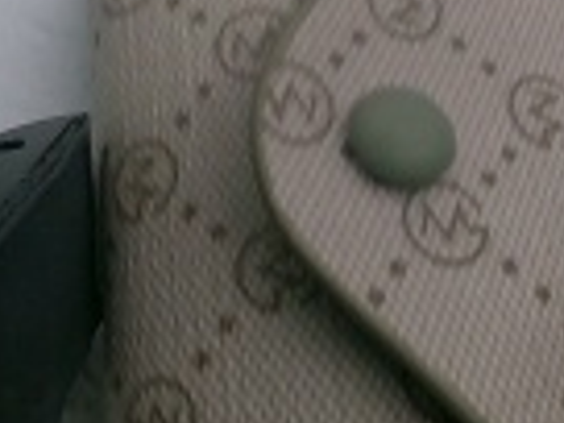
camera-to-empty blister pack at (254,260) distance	Not in the image.
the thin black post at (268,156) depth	Not in this picture.
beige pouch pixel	(420,354)
